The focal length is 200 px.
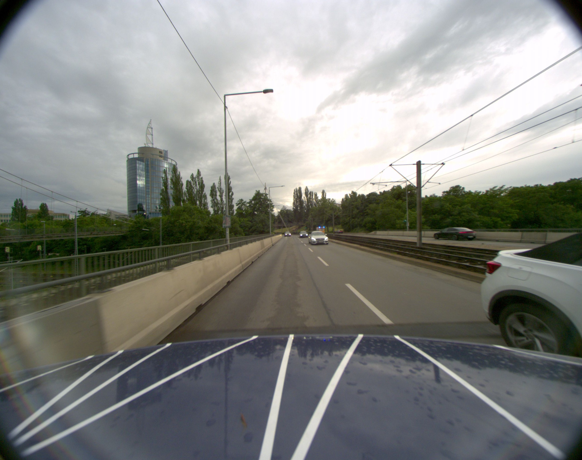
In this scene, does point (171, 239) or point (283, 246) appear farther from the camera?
point (171, 239)

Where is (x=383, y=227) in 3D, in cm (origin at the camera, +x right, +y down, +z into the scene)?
(2428, -125, 5419)

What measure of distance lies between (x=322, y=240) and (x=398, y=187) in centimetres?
6223

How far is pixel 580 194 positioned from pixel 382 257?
83.3 m

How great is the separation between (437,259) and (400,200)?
218ft

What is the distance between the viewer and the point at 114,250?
5553 cm

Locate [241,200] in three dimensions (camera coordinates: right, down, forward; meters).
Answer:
(-18.33, -11.56, 73.74)

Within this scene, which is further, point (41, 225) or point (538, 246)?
point (41, 225)

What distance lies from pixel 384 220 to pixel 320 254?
43565 mm

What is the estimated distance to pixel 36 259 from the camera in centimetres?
6171

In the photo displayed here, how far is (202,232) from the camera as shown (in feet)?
156

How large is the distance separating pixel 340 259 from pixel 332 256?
1.39 metres

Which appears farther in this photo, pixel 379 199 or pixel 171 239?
pixel 379 199

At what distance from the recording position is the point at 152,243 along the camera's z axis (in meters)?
53.5

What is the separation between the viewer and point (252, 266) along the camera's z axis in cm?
987

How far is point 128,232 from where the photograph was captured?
2364 inches

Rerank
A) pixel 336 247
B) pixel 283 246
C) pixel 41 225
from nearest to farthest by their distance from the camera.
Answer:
pixel 336 247
pixel 283 246
pixel 41 225

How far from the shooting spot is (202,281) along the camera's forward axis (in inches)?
184

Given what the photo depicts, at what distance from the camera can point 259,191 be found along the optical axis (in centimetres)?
7630

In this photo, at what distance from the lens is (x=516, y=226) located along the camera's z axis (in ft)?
167

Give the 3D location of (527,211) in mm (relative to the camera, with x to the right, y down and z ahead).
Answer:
(53913, -4752, 46896)

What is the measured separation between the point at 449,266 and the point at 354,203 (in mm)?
71249

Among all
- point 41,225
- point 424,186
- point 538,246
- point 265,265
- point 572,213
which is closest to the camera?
point 538,246
